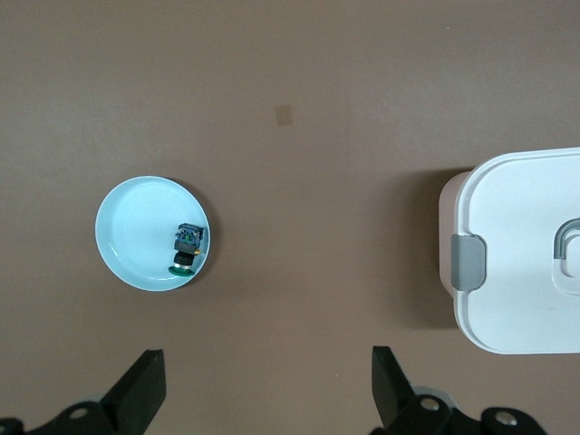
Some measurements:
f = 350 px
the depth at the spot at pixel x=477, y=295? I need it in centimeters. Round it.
About 40 centimeters.

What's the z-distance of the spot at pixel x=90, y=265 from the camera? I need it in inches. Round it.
It's 23 inches away.

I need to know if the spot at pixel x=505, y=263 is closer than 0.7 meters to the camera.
Yes

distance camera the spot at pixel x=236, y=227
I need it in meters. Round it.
It's 0.56 meters away.

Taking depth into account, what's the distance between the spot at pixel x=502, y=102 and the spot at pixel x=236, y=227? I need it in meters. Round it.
approx 0.44 meters

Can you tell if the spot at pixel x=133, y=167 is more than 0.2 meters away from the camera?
Yes

